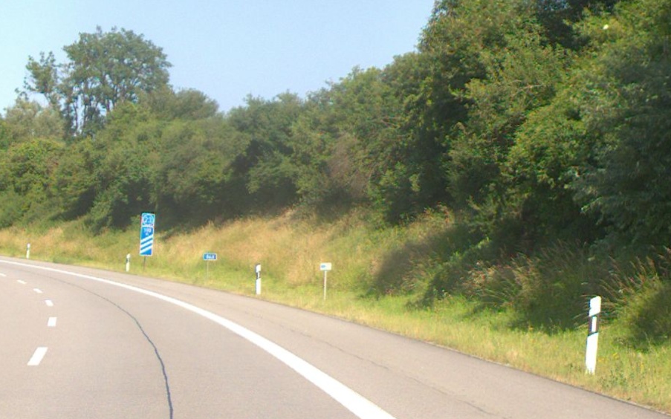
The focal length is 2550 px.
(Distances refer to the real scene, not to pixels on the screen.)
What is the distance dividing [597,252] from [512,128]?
17.4 ft

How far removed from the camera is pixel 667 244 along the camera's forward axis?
50.6m

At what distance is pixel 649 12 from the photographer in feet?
200

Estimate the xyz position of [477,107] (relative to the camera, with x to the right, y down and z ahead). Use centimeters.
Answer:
(409, -292, 7390)

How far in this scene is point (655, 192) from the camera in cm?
4620

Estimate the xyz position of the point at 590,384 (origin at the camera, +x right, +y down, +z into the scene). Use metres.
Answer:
(2.84, 1.93, 28.46)

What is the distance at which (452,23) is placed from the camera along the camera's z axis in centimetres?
6934

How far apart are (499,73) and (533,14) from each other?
3.96 meters

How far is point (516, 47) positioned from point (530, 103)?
5512 mm

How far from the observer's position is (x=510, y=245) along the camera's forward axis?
6608cm

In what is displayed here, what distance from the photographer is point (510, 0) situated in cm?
6893

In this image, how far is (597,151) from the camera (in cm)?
5250

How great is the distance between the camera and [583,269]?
52052 millimetres

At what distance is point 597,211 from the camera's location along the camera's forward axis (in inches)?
2208

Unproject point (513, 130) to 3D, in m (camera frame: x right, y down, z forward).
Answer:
(4.18, -1.86, 60.31)
